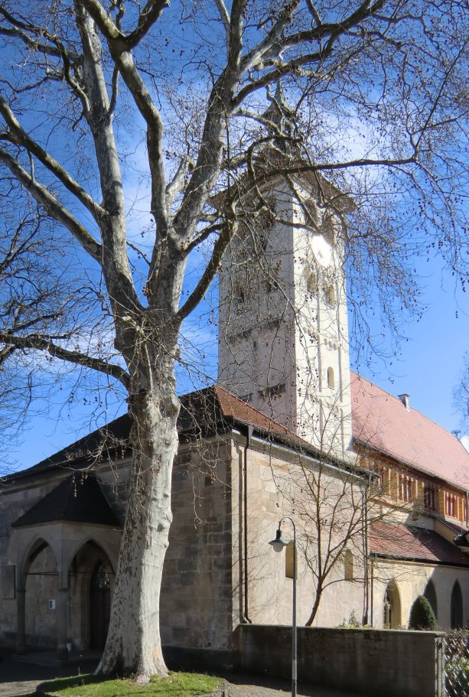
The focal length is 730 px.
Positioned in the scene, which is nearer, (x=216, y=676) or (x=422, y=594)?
(x=216, y=676)

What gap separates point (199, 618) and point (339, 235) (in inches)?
348

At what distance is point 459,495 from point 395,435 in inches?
252

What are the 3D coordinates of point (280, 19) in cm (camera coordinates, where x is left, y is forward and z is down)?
(-83, 1316, -596)

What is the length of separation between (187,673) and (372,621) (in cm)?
1011

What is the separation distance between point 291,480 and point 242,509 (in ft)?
8.14

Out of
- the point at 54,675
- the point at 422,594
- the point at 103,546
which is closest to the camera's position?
the point at 54,675

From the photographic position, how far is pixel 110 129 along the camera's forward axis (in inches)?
539

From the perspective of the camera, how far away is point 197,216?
44.2 feet

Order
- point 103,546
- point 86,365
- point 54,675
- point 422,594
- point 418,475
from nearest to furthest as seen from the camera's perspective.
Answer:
point 86,365
point 54,675
point 103,546
point 422,594
point 418,475

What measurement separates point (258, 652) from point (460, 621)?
19.8 metres

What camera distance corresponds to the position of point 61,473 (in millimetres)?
21098

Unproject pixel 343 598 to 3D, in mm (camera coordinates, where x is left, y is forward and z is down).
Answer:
(-3008, 20031, 6878)

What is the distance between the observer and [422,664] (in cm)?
1178

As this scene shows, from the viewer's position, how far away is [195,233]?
13827 mm

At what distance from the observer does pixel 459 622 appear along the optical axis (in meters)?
31.2

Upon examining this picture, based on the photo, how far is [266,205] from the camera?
41.7ft

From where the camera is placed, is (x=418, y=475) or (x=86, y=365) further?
(x=418, y=475)

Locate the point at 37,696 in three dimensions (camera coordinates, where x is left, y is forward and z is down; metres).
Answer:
(3.08, 11.39, 5.45)

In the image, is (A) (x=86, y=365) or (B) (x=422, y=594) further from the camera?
(B) (x=422, y=594)

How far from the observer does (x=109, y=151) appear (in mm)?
13512

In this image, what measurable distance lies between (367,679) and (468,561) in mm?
21381

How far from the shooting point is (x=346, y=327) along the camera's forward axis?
30.7 meters
